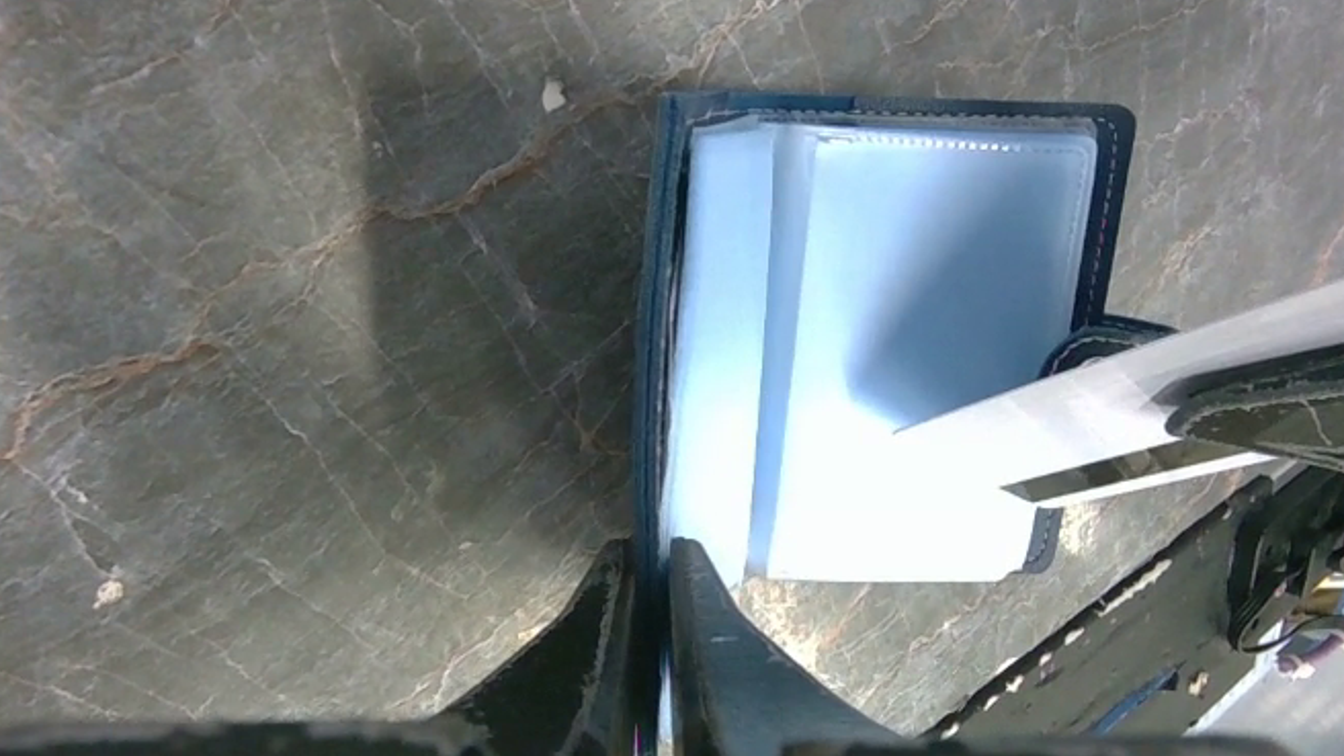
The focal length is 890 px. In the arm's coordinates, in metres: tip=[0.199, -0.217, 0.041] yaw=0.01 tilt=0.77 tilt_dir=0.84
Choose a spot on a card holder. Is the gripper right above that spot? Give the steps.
Card holder: at (882, 244)
Going straight down, the gripper lands at: (559, 492)
Error right in the picture ≈ 0.058 m
Error up in the picture ≈ 0.046 m
Picture right, in the arm's axes = (cos(yaw), sin(yaw)) = (cos(0.01), sin(0.01)) = (1.000, 0.010)
Picture up, in the arm's axes = (-sin(yaw), cos(yaw)) = (-0.010, 1.000)
Move = error right × picture right + error up × picture up = 0.058 × (1.000, 0.010) + 0.046 × (-0.010, 1.000) = (0.058, 0.047) m
New position = tip + move = (0.199, -0.217) + (0.058, 0.047) = (0.257, -0.170) m
Length of the move = √(0.058² + 0.047²) = 0.075 m
Lined up (within 0.02 m)? 0.075 ≥ 0.02, so no
